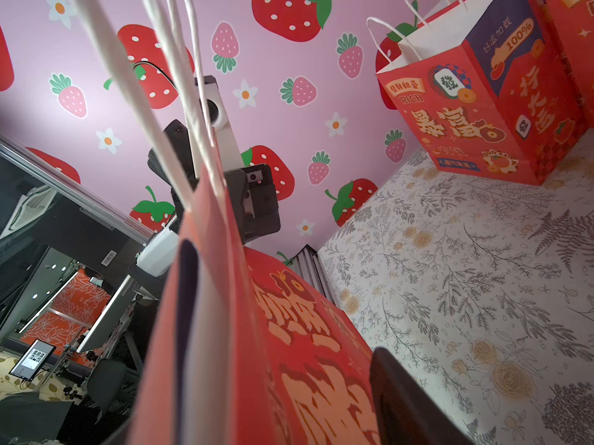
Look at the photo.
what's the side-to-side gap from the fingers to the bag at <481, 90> The left/right gap between the gripper fingers and the bag at <481, 90> measures 269 millimeters right.
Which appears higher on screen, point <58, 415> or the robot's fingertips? In the photo, the robot's fingertips appear higher than point <58, 415>.
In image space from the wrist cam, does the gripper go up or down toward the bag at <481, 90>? From the wrist cam's viewpoint, getting the tool on the bag at <481, 90> means going up.
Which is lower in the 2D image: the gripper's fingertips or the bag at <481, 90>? The gripper's fingertips are lower in the 2D image.
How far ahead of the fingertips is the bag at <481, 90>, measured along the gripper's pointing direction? In the pointing direction, the distance still to close between the jaws and the bag at <481, 90> is 329 millimeters.
